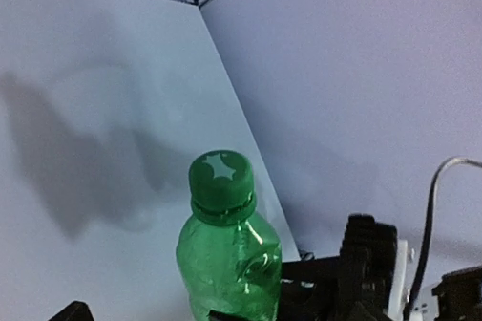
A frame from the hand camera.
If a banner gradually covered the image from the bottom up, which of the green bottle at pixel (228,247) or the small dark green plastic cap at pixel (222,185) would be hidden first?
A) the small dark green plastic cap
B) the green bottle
B
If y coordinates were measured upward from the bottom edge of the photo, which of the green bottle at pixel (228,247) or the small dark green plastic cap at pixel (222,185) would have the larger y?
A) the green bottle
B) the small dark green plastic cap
B
